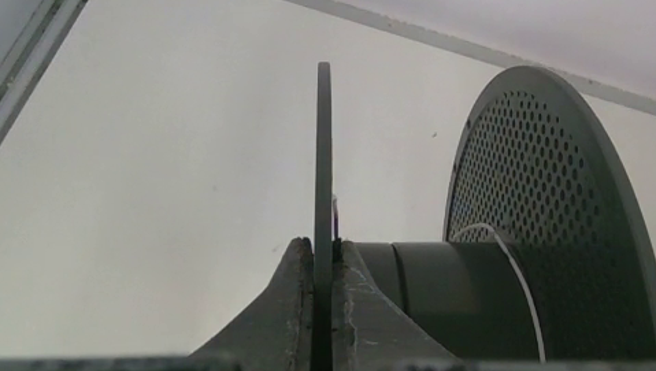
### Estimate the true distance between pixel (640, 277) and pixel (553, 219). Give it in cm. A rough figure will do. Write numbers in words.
Four centimetres

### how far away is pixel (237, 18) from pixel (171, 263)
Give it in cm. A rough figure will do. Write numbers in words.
Twenty-five centimetres

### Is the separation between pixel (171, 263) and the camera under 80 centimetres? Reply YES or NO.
YES

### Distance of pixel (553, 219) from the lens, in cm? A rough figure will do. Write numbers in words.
Fifteen centimetres

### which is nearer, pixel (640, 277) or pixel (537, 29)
Pixel (640, 277)

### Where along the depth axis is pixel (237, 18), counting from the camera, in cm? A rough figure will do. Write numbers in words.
Fifty-seven centimetres

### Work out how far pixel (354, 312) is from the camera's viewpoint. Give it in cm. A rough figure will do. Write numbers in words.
Ten centimetres

